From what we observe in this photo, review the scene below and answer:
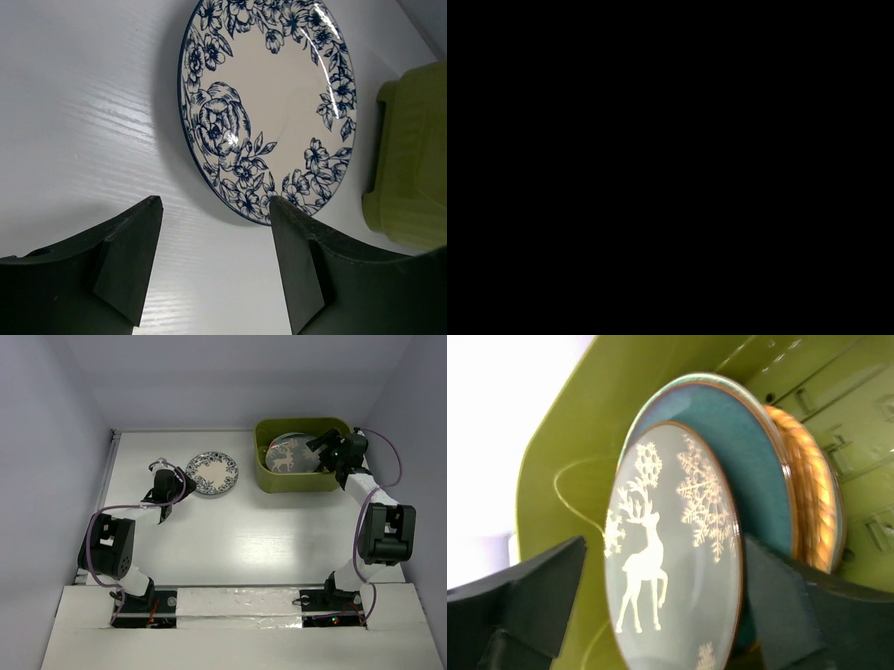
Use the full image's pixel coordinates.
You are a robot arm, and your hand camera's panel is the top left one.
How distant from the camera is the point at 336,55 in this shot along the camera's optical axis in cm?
28.0

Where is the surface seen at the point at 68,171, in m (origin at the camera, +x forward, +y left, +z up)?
(0.160, 0.092, 0.000)

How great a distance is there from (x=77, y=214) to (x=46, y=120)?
0.057 m

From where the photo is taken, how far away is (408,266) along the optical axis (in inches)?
1.65

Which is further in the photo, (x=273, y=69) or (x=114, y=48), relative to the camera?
(x=273, y=69)

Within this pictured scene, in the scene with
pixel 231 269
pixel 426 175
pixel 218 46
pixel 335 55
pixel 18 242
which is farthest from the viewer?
pixel 426 175

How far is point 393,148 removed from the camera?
0.339m

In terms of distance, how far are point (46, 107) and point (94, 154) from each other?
0.035 meters

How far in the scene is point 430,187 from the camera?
0.967 ft

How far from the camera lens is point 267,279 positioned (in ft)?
0.855

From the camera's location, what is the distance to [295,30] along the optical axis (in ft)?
0.839

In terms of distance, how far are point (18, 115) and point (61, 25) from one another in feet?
0.183

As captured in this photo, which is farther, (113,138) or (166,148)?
(166,148)

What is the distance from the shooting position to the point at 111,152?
174 mm

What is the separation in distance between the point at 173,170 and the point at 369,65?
0.308 meters

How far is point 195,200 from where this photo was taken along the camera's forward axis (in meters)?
0.211

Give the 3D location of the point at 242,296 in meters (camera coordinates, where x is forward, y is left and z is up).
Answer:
(0.243, -0.015, -0.112)

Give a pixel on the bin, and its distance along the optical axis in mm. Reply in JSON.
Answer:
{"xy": [412, 175], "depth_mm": 313}
